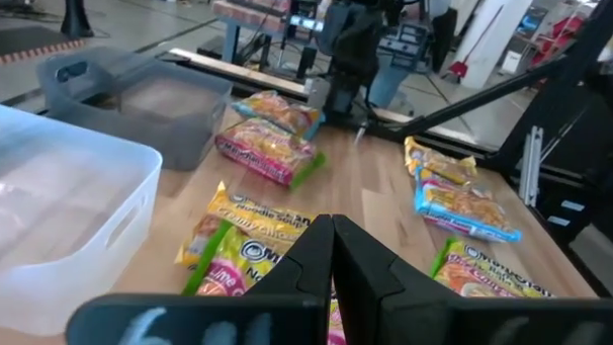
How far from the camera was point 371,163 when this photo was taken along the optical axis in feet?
1.845

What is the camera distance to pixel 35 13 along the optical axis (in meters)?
3.118

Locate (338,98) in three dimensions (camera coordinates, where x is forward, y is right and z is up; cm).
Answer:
(63.6, 6.1, 14.3)

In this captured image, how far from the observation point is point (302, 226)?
338 mm

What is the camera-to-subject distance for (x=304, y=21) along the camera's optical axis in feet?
1.460

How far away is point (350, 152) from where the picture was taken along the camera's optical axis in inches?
22.78

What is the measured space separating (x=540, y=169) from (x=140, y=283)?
0.757m

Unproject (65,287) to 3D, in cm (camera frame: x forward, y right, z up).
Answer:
(19.6, -14.7, -7.0)

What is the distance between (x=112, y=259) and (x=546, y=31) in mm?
6206

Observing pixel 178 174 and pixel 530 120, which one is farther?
pixel 530 120

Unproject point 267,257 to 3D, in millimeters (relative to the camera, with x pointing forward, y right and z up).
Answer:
(265, -32, -69)

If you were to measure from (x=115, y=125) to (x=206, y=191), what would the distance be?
0.124m

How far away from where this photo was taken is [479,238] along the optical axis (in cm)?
45.8

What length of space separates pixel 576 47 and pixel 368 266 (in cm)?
68.1

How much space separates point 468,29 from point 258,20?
15.019 feet

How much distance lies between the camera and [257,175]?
0.443m

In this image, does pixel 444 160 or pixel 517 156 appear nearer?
pixel 444 160

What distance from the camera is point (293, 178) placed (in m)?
0.427

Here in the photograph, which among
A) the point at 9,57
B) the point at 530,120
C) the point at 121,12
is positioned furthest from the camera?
the point at 121,12

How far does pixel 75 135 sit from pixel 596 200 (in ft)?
2.996

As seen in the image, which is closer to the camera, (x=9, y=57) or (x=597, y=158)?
(x=597, y=158)

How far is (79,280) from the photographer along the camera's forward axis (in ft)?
0.666

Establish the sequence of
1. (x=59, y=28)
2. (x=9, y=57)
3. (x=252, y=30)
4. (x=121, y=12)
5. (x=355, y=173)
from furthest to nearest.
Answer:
(x=121, y=12)
(x=59, y=28)
(x=9, y=57)
(x=252, y=30)
(x=355, y=173)
